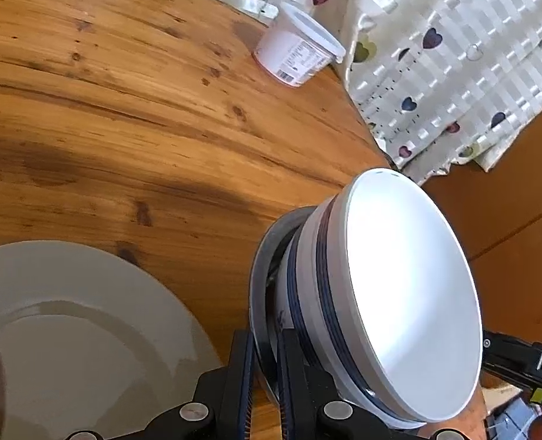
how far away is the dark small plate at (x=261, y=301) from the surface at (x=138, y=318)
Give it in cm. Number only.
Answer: 6.0
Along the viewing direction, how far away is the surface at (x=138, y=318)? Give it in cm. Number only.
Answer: 15.2
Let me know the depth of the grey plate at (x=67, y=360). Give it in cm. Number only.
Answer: 12.9
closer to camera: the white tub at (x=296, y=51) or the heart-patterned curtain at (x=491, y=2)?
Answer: white tub
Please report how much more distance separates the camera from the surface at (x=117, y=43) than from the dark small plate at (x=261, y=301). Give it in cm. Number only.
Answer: 17.2
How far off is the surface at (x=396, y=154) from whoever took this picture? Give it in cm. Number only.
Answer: 110.2
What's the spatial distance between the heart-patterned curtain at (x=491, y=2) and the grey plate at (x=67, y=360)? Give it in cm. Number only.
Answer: 107.9
